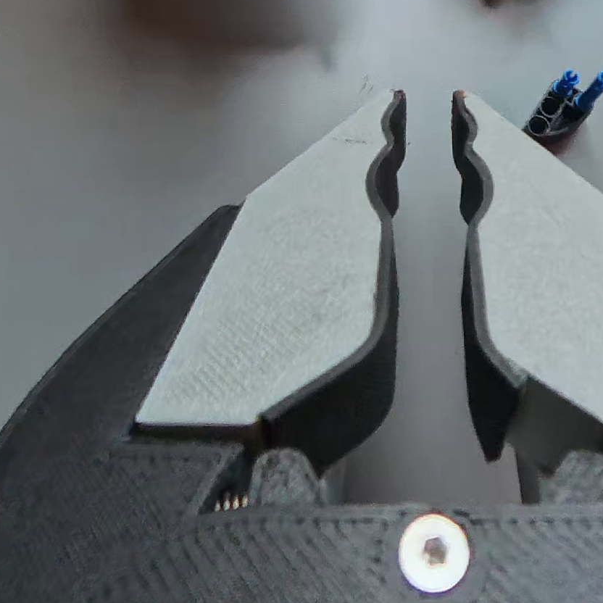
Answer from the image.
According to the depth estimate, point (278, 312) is 82 mm from the camera.
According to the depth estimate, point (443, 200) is 164 mm from the camera.
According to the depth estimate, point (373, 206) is 94 mm from the camera.
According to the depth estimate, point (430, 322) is 160 mm from the camera.
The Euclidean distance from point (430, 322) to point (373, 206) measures 73 mm.
